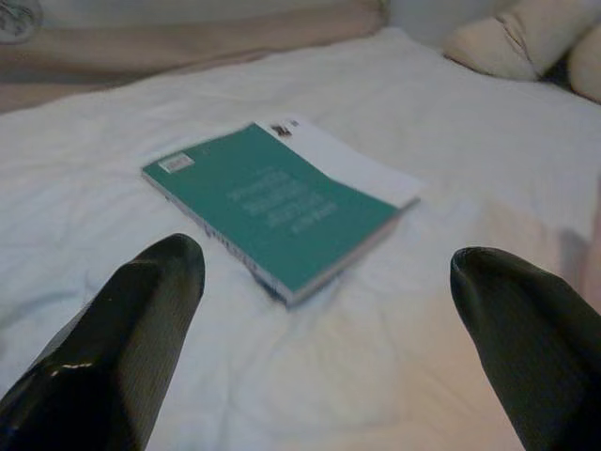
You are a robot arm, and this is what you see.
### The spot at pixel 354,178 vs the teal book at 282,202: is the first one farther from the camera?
Yes

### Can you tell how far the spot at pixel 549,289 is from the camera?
7.3 centimeters

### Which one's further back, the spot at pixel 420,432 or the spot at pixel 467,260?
The spot at pixel 420,432

